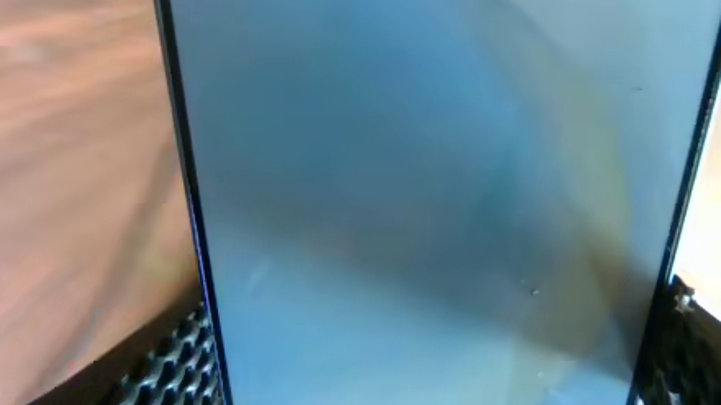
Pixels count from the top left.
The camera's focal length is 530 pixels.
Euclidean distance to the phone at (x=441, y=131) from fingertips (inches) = 1.5
